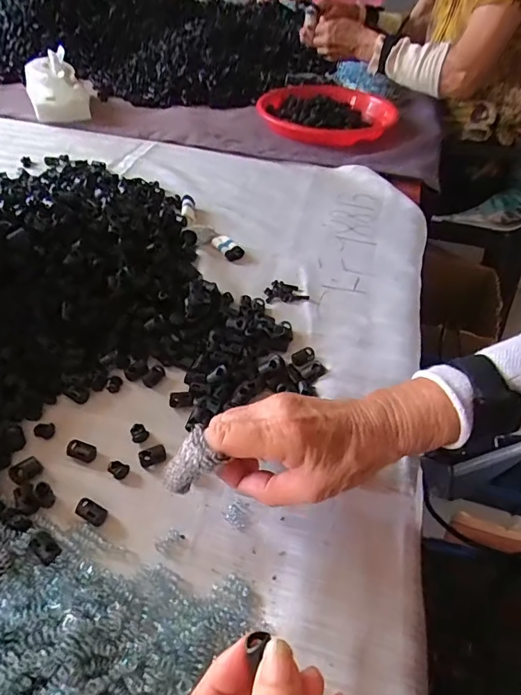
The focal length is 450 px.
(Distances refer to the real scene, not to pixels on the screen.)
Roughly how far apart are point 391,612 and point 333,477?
3.57 inches

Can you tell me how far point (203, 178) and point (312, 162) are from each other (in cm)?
16.1

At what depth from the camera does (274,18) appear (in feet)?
3.381

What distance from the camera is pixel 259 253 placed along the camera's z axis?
52.2 cm

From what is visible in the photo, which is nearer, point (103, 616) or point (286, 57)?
point (103, 616)

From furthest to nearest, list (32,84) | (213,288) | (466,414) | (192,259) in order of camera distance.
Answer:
1. (32,84)
2. (192,259)
3. (213,288)
4. (466,414)

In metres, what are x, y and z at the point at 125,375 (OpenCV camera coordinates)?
(-0.118, 0.025, 0.393)

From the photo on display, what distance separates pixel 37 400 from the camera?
36.0cm

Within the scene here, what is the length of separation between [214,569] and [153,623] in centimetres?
4.7

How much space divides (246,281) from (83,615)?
33.0cm

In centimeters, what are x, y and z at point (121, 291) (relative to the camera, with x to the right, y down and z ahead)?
(-12.9, -5.2, 41.6)

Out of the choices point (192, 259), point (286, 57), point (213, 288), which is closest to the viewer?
point (213, 288)

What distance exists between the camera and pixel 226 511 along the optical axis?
31.4 centimetres

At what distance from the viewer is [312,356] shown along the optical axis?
1.329ft

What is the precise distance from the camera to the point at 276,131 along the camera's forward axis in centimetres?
70.0

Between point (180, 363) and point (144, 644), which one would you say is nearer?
point (144, 644)

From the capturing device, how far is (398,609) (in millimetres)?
275

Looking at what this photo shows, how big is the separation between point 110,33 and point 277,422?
1.042 m

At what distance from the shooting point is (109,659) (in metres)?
0.236

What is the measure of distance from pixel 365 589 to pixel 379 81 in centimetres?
76.5

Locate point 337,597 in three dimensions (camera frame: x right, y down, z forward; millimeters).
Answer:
(47, 153, 274)

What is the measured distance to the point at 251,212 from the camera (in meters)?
0.585

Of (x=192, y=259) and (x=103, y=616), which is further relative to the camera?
(x=192, y=259)
